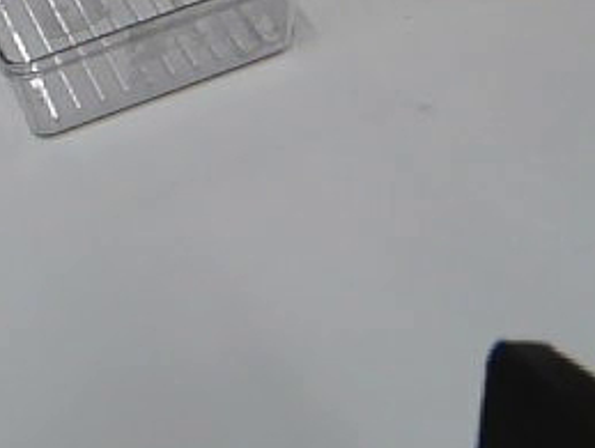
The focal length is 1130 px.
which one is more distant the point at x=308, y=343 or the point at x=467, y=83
The point at x=467, y=83
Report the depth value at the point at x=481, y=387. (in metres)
Roughly 0.404 metres
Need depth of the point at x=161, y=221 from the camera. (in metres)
Roughly 0.442 metres
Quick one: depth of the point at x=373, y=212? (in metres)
Roughly 0.447 metres
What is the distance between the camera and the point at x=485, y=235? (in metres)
Roughly 0.442 metres
